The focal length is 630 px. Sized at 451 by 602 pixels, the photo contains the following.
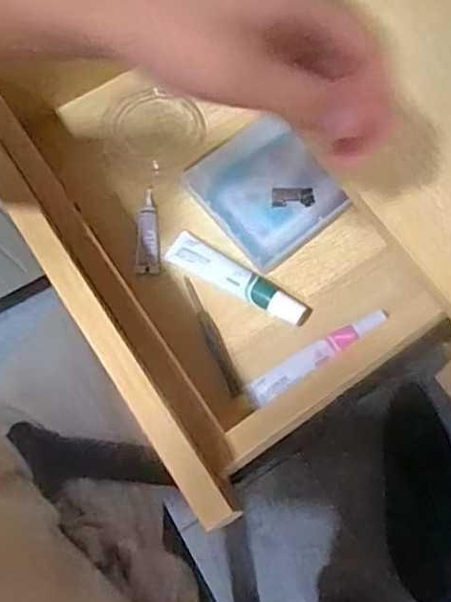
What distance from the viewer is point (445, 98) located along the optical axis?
37.2cm

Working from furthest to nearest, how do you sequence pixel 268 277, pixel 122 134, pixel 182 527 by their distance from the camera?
pixel 182 527 > pixel 122 134 > pixel 268 277

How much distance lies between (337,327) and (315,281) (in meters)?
0.042

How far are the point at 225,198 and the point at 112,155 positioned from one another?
10.5cm

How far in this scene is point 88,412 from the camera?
1.827 ft

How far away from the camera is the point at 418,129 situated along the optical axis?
36.3 cm

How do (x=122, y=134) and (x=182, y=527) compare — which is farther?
(x=182, y=527)

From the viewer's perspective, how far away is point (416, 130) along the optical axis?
36.3 centimetres

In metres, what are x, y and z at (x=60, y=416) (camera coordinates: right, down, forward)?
(-0.139, 0.098, 0.558)

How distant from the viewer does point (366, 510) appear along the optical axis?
95.0cm

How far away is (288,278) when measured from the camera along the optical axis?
49.0 centimetres

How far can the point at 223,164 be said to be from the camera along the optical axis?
1.689ft

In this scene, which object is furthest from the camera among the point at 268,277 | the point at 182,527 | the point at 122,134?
the point at 182,527

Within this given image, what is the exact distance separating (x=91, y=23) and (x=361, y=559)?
89.4cm

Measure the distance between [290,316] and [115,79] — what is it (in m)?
0.268

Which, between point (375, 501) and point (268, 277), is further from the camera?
point (375, 501)

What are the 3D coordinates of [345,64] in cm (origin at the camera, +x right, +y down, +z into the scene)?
(4.9, -9.7, 24.9)

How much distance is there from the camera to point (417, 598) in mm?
905

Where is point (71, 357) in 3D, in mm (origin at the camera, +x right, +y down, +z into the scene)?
(-136, 49, 580)

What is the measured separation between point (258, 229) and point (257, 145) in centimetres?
7.5

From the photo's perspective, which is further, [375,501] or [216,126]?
[375,501]

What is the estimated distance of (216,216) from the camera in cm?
50.0

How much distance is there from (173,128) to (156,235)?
0.103 metres
